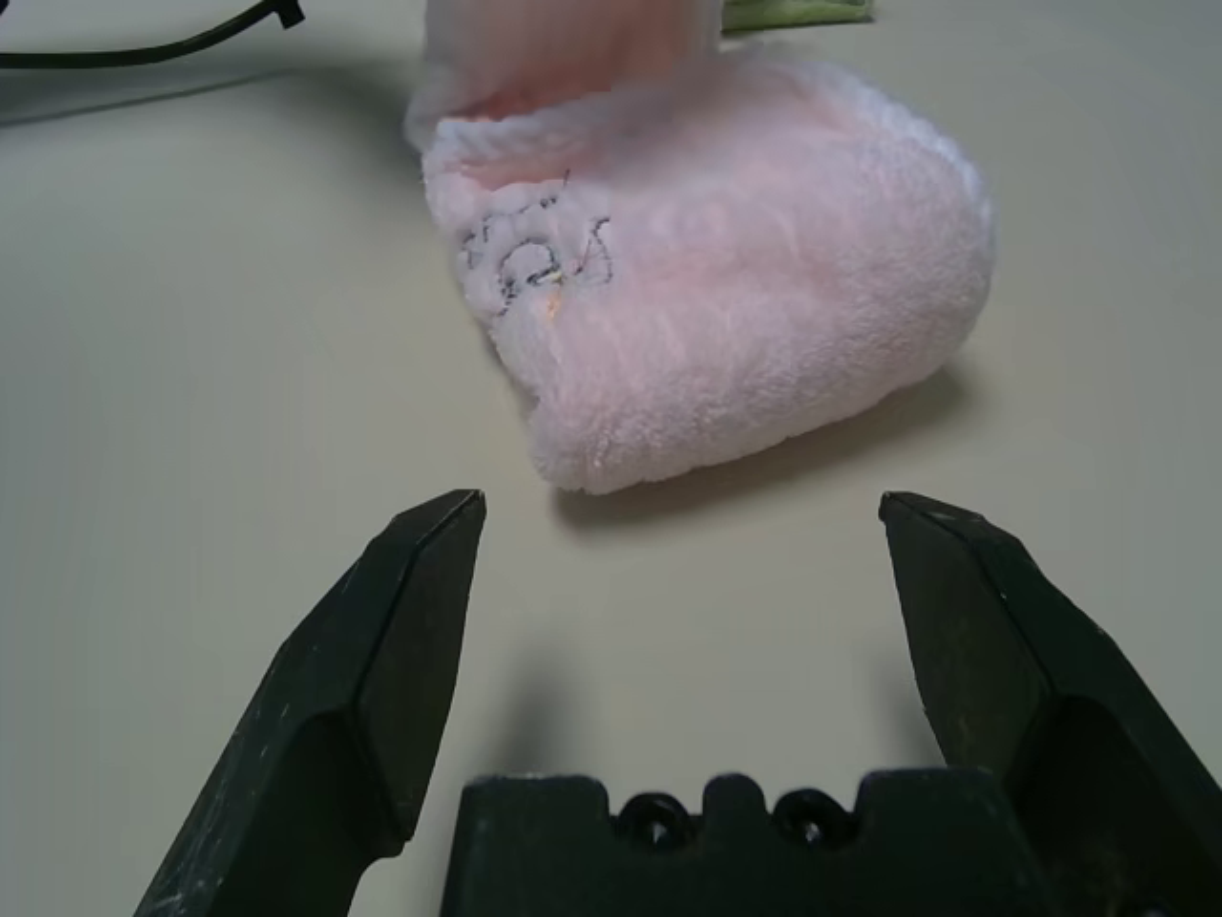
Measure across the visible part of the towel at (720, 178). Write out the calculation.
Real size ~ 13.2 cm
Edges: (457, 277), (906, 109)
Size in the image = sqrt((906 - 457)**2 + (277 - 109)**2) = 479 px
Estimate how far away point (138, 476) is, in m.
0.17
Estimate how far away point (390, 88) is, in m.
0.32
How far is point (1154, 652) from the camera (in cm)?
16.8
